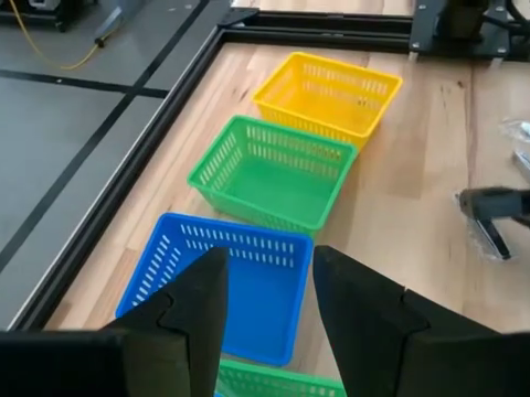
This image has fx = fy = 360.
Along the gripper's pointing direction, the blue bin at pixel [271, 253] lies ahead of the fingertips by twenty-two centimetres.
